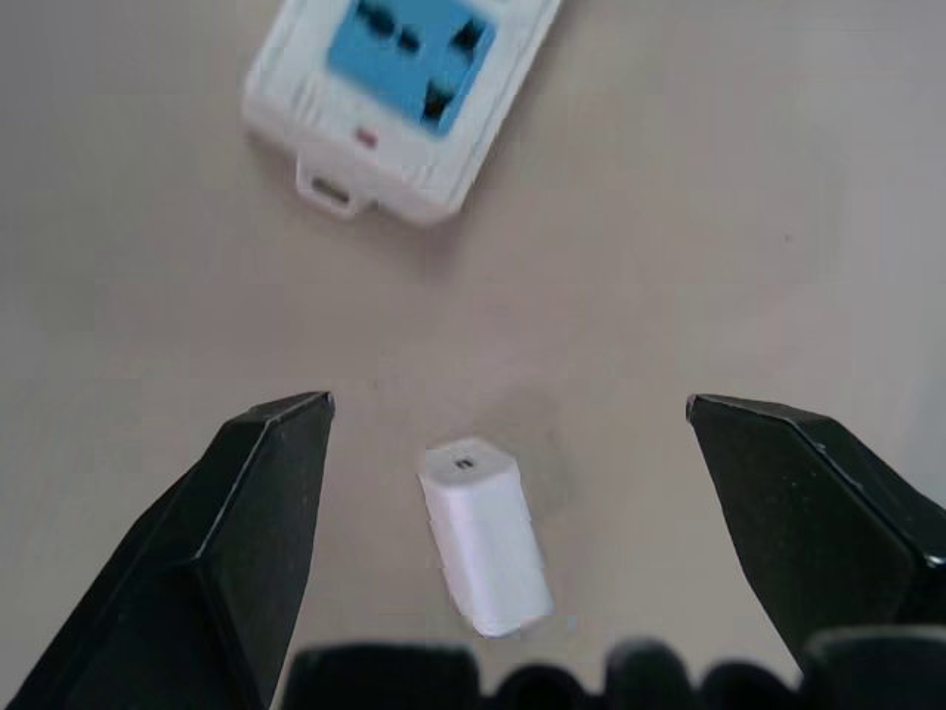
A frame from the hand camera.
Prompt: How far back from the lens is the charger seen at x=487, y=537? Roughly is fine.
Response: approximately 7 inches

